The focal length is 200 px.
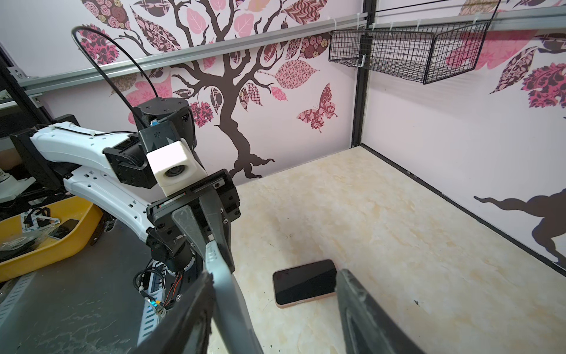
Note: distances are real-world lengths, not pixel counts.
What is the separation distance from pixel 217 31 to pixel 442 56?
2.061ft

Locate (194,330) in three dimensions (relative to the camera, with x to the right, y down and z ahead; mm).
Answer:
(-30, 57, 74)

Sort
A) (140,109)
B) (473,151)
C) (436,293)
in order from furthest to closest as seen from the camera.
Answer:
(473,151) > (436,293) > (140,109)

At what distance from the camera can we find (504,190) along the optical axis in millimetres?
489

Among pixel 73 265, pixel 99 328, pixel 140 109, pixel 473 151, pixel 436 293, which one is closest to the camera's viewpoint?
pixel 140 109

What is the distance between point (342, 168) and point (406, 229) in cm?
30.1

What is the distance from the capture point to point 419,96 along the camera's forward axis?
2.049ft

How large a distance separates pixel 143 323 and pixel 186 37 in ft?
2.228

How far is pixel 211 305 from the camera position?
91 mm

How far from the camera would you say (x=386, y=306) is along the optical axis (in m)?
0.393

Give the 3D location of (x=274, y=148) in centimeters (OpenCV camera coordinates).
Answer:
(0.0, -7.6, 83.3)

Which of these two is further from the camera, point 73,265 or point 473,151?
point 73,265

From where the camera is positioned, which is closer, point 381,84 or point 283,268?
point 283,268

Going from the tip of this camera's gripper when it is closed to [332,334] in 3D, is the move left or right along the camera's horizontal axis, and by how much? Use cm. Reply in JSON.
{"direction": "right", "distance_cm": 10.9}

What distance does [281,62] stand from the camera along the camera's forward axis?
0.687m

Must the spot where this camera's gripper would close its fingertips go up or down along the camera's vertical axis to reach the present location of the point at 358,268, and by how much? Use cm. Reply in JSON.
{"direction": "down", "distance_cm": 16.7}

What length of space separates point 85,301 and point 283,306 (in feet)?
1.572

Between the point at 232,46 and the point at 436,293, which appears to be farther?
the point at 232,46

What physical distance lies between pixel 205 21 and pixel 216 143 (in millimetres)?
353

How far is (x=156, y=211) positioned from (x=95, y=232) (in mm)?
646

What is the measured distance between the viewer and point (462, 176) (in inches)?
22.23

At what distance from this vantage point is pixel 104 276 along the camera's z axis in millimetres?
525

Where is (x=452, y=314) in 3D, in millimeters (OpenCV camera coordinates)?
(331, 255, 369)

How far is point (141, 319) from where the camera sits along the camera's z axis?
430 mm

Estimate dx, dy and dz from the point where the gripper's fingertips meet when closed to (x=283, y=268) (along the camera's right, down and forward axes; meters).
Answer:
(0.023, 0.178, 0.387)

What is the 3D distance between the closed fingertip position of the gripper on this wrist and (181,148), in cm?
13.1

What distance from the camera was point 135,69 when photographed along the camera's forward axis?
21.26 inches
